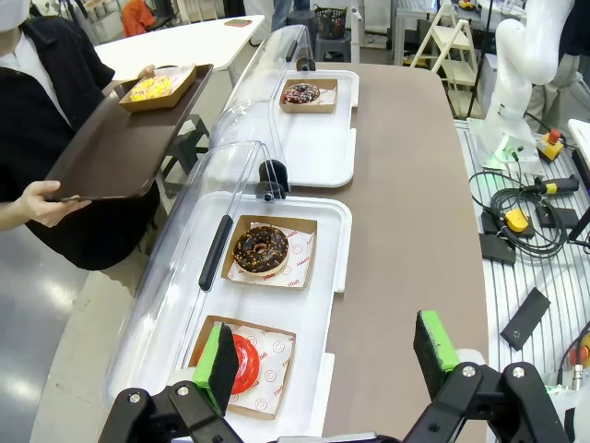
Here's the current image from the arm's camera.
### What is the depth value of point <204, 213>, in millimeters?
about 604 mm

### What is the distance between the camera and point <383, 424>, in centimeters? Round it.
about 40 cm

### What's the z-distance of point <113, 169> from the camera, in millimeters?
about 489 mm

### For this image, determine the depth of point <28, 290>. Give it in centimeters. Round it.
about 162 cm

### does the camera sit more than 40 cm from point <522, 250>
yep

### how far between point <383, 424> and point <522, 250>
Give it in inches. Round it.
about 21 in

